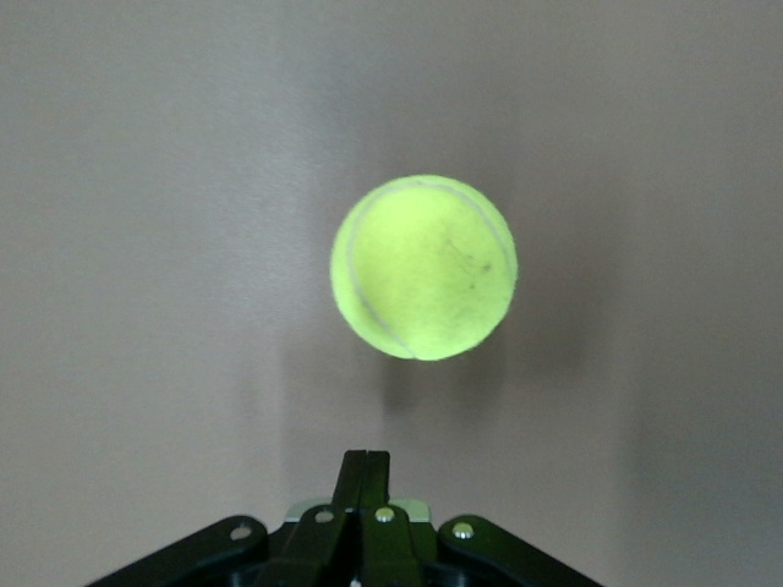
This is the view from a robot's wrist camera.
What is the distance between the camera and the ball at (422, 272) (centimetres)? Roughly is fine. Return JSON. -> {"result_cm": 15}
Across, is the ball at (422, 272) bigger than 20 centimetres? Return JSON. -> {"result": false}
